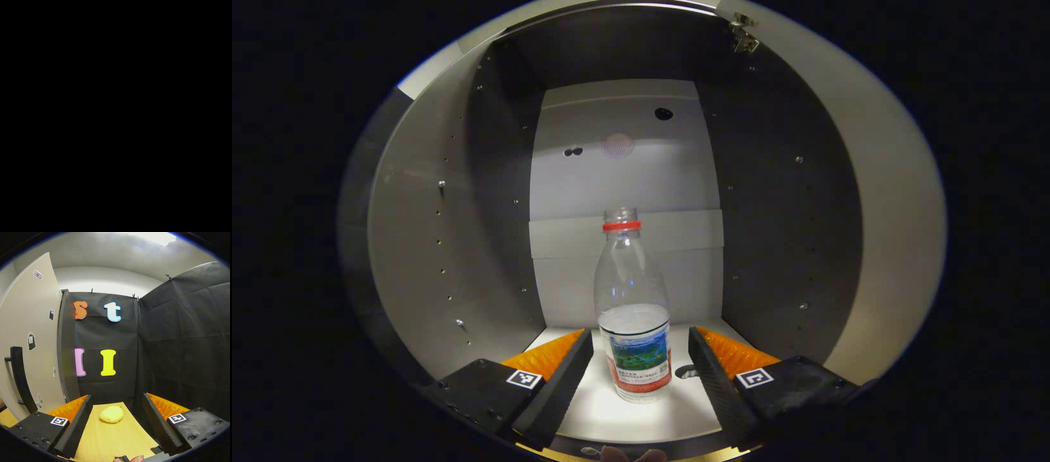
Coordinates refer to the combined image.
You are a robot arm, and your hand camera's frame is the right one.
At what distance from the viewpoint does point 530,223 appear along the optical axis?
32.1 cm

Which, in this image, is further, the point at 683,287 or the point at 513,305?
the point at 683,287

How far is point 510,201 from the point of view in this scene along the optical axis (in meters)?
0.265

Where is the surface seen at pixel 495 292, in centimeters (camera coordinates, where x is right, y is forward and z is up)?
(-18.9, 21.1, -8.7)

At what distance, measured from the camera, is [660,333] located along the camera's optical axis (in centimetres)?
14.7

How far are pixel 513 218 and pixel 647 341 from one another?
27.2 cm

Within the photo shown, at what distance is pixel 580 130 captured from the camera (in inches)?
13.22

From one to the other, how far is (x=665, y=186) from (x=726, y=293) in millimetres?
238

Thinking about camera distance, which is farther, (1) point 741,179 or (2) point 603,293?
(1) point 741,179

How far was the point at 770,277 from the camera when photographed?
20.6 centimetres

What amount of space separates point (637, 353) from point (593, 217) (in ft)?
0.801

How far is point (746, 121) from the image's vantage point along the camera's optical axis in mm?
211

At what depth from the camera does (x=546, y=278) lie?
12.75 inches

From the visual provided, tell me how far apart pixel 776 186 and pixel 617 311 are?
0.216m

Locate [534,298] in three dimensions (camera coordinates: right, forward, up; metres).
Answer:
(-0.187, 0.311, -0.130)

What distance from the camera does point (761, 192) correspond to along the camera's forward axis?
0.219 metres

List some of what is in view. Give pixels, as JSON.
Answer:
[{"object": "door hinge", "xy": [744, 36]}, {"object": "clear plastic bottle", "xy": [633, 309]}, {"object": "cabinet floor", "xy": [627, 414]}]

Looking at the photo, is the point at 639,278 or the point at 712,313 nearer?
the point at 639,278
